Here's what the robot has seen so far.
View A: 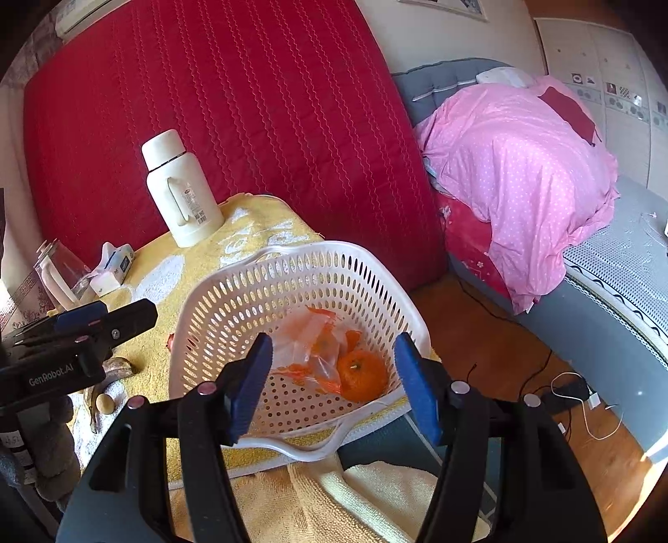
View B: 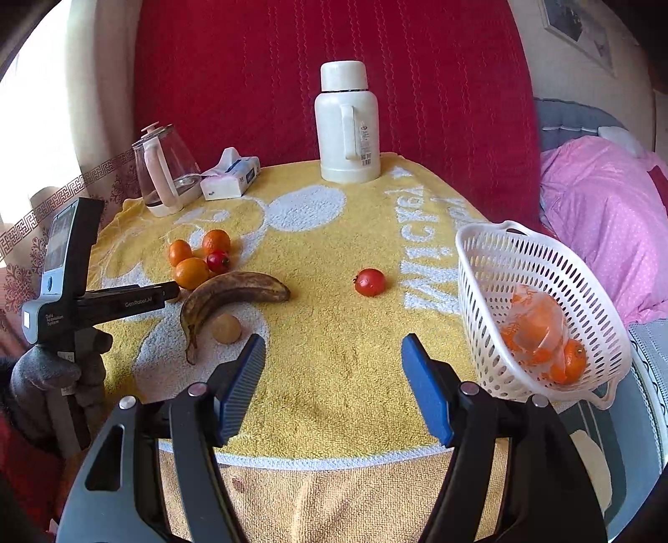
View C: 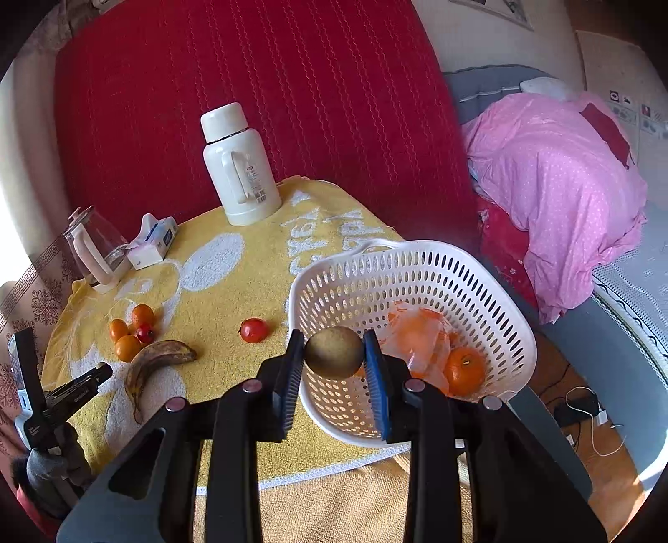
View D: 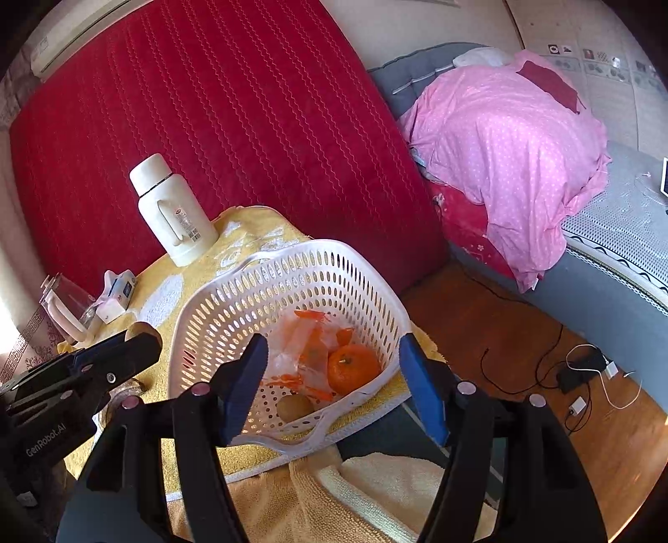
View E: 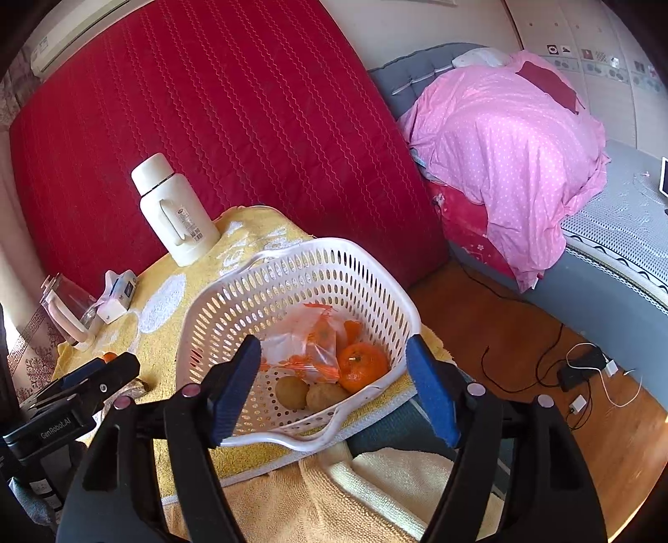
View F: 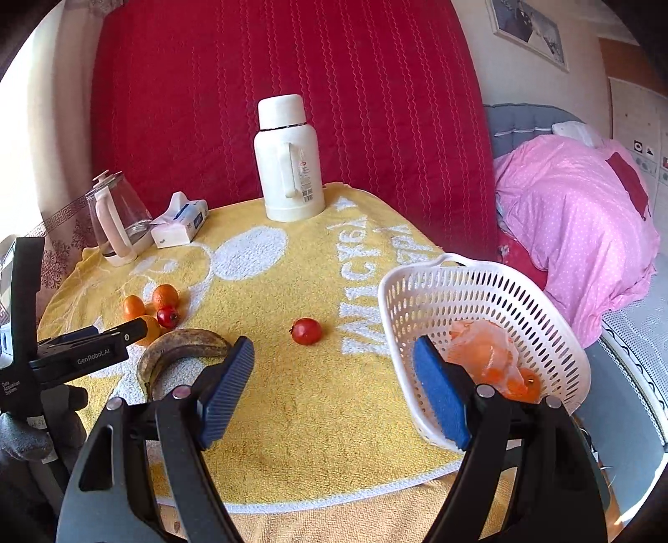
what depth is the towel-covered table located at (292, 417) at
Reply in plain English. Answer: The depth is 18.5 centimeters.
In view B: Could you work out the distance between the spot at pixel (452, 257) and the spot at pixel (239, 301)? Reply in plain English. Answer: About 24.3 centimeters, straight-line.
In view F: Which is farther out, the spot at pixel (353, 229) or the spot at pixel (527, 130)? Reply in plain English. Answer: The spot at pixel (527, 130) is deeper.
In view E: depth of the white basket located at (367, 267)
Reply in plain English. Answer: Roughly 19.9 centimeters from the viewpoint.
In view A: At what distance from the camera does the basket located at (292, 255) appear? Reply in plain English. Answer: Looks like 23.2 centimeters.
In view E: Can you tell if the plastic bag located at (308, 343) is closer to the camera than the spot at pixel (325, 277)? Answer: yes
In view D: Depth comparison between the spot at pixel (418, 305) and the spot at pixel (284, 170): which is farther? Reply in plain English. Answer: The spot at pixel (418, 305) is more distant.
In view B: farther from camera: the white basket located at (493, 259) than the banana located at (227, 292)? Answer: no
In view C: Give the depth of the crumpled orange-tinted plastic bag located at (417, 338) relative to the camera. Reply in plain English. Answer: 17.8 centimeters, roughly.
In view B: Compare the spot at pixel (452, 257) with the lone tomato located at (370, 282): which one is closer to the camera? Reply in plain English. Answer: The lone tomato located at (370, 282) is in front.
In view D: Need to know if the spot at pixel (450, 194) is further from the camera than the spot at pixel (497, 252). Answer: yes
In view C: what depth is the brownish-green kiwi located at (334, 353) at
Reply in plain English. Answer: I'd estimate 10.6 centimeters.
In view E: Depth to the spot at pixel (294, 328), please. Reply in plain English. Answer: 18.9 centimeters, roughly.
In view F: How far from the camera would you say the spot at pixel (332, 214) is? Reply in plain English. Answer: 48.9 centimeters from the camera.
